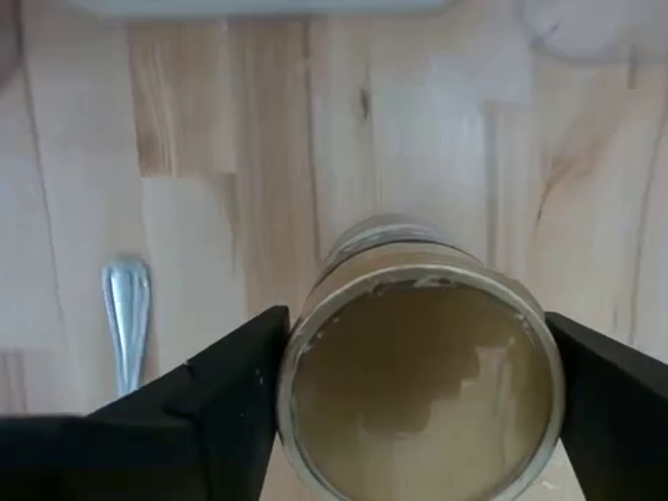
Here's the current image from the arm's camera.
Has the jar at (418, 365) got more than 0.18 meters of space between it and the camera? No.
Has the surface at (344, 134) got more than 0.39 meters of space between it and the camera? No.
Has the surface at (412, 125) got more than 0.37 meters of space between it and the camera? No.
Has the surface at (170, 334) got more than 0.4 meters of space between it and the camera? No.
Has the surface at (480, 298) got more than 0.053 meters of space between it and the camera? Yes.
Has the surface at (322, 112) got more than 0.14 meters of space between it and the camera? Yes.
